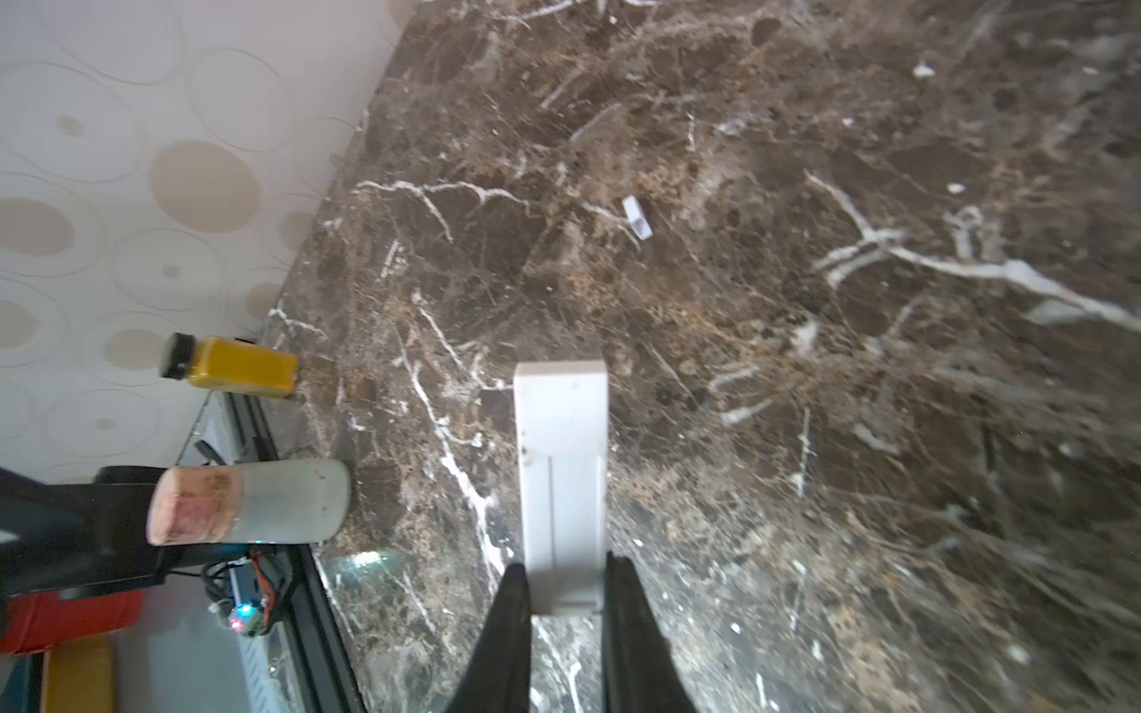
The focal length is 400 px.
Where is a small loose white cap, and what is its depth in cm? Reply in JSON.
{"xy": [636, 218], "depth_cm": 22.4}
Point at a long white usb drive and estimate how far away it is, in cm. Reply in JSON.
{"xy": [561, 456], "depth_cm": 8.0}
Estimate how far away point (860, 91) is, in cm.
19.0
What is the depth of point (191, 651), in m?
0.439
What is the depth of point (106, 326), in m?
0.495
